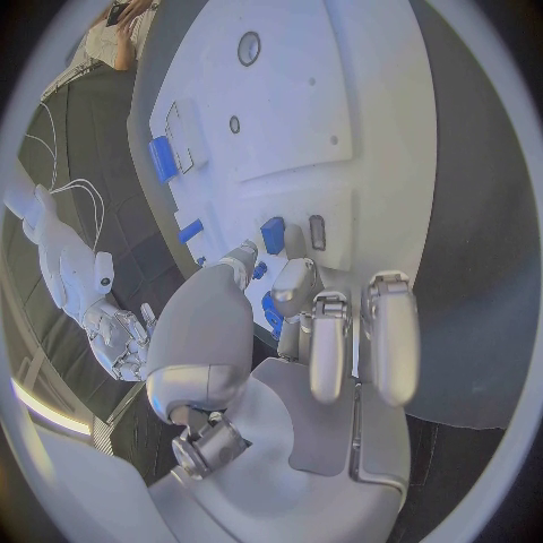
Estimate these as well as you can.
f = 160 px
The range from the camera to the small blue block seen at [272, 233] is 12.1 centimeters.
The camera depth at the point at [143, 240] is 83.7 centimeters.
Of the point at [250, 106] and the point at [260, 216], the shallower in depth is the point at [250, 106].
Going straight from the point at [191, 205] to the small blue block seen at [272, 233] covers 18.6 centimeters.
